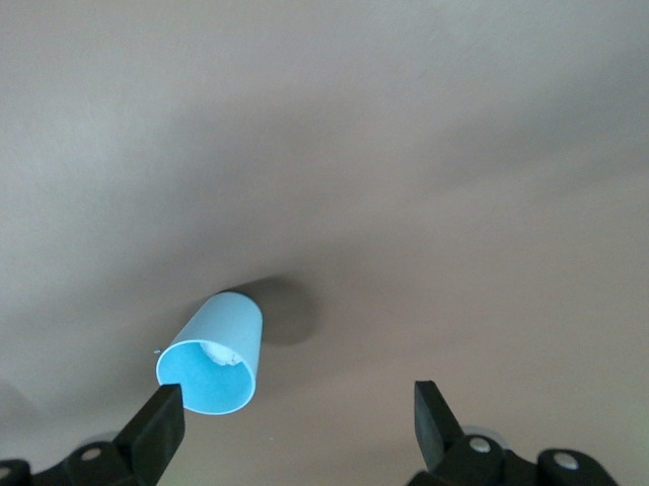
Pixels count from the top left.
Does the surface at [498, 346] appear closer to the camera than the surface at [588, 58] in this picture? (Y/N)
N

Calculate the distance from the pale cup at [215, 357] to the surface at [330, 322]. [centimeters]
11 cm

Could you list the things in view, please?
A light blue cup with something whitish inside, two black gripper fingers and a plain pale surface are in view.

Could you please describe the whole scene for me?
A light blue cup lies on its side on a plain, pale greyish surface, with its open end facing the camera and something whitish inside. Two black gripper fingers with round metal fasteners reach in from the bottom edge, one on the left near the cup and one on the right. Soft shadows fall across the surface.

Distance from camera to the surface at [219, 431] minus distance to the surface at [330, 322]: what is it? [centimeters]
7 cm

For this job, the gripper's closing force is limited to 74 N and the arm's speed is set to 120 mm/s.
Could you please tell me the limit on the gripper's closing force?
It is 74 N.

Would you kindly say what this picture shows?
It shows a light blue cup tipped over on a plain pale surface, seen from above a black two-fingered gripper.

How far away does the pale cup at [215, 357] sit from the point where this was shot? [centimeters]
33 cm

